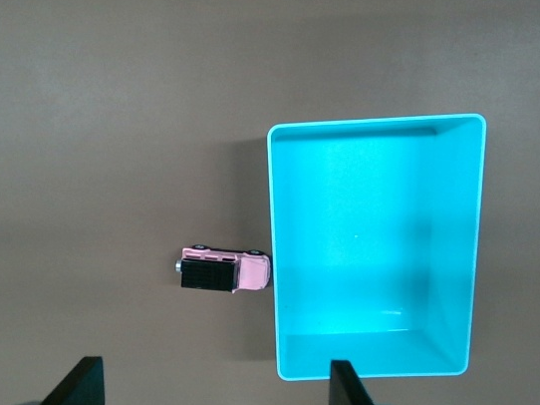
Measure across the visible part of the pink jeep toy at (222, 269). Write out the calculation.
True size: about 5.2 cm
Edge pixels: (221, 289), (224, 250)
Apparent size = sqrt((224 - 221)^2 + (289 - 250)^2) = 39 px
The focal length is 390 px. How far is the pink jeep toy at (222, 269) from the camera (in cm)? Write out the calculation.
Distance from the camera = focal length * true size / apparent size = 390 * 5.2 / 39 = 52.0 cm
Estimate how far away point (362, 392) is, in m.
0.122
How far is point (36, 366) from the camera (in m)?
0.571
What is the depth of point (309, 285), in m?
0.534
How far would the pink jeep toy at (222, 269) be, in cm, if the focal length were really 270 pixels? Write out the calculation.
Distance from the camera = focal length * true size / apparent size = 270 * 5.2 / 39 = 36.0 cm
